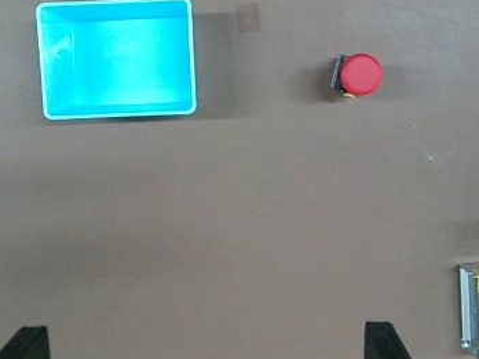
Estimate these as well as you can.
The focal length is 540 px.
How far left or right of the fingertips is the red button near [359, 70]? Measure in cm. Return JSON. Count right as positive.
=> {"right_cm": 11.6}
How much does the wrist need to advance for the fingertips to be even with the red button near [359, 70]? Measure in cm. Return JSON.
=> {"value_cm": 33.6}
According to the camera on the gripper, do we move up or down to point at the red button near [359, 70]? Return JSON.
=> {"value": "up"}
